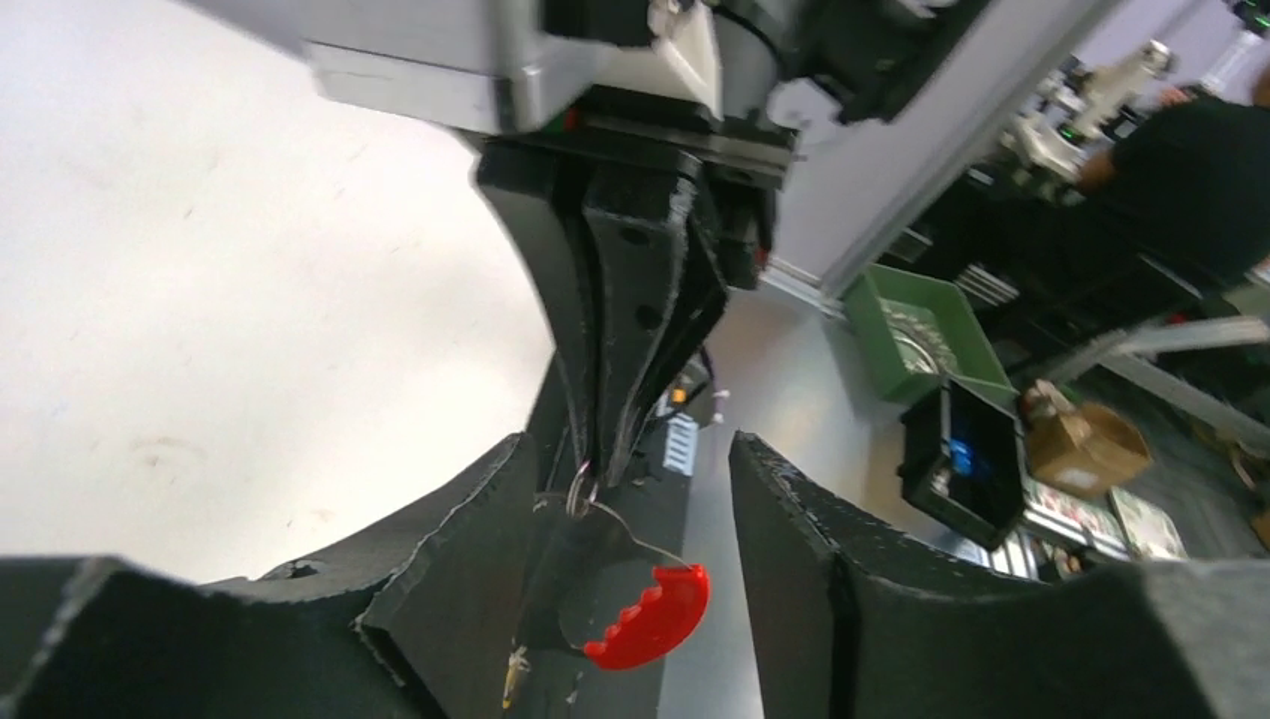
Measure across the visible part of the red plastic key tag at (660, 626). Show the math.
Physical size: about 2.4 cm
Edges: (636, 604), (680, 643)
Size in the image = sqrt((680 - 636)^2 + (643 - 604)^2) = 59 px
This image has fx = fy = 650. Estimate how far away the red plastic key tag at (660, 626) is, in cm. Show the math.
Depth = focal length * physical size / size in the image = 650 * 2.4 / 59 = 26.4 cm
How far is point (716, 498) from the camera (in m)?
0.633
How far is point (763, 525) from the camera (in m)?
0.112
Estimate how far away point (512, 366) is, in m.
0.618
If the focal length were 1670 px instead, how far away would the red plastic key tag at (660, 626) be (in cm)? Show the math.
Depth = focal length * physical size / size in the image = 1670 * 2.4 / 59 = 67.9 cm
